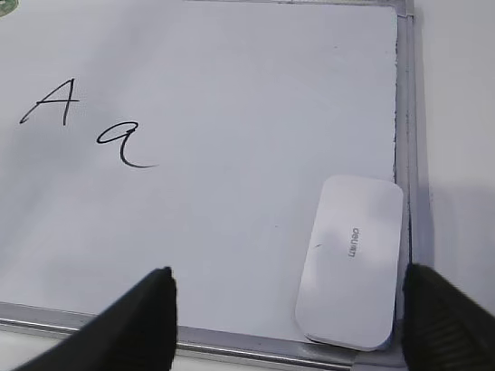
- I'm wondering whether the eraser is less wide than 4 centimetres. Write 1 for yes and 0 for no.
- 0
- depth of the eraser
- about 30.5 centimetres
